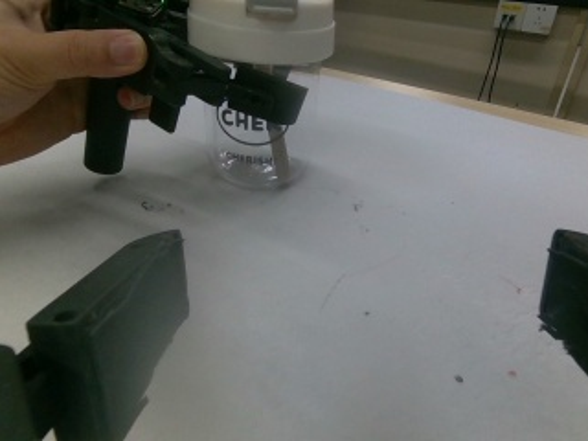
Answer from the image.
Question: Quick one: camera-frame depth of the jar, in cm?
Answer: About 24.4 centimeters.

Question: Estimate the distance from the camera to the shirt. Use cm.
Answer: Not found.

